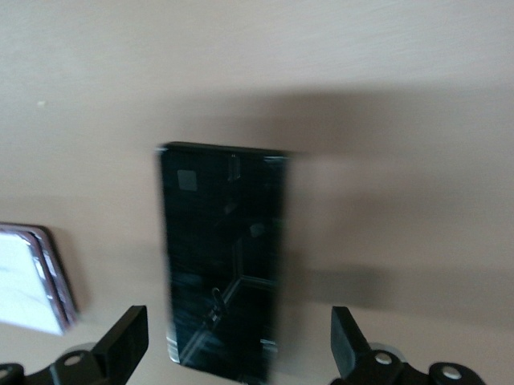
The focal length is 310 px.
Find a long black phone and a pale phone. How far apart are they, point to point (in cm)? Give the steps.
Long black phone: pixel (223, 260), depth ~ 16.6 cm
Pale phone: pixel (28, 281), depth ~ 22.8 cm
Difference in the image plane ~ 15.4 cm
Depth difference = 22.8 - 16.6 = 6.2 cm
Distance = sqrt(difference in the image plane**2 + depth difference**2) = sqrt(15.4**2 + 6.2**2) = 16.6 cm
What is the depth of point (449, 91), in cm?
12.7
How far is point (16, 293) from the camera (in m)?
0.24
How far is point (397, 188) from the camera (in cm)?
14.7
